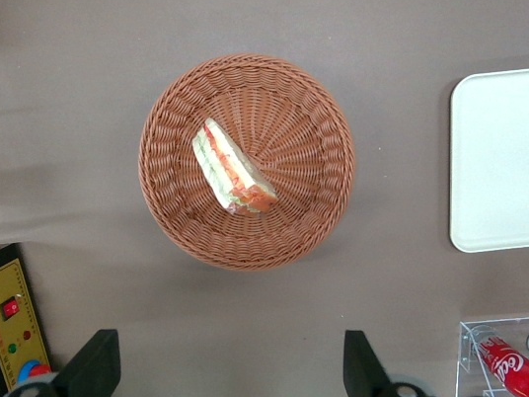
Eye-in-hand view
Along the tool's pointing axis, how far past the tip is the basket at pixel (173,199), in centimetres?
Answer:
40.5
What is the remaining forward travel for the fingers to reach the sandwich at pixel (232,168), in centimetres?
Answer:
31.9
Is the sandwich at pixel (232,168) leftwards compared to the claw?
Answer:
yes
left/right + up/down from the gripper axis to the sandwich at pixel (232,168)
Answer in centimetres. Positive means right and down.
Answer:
-2.4, -5.6
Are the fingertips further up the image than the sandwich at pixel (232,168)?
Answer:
no
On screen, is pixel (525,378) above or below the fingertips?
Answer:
below
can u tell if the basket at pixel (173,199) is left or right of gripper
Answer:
left
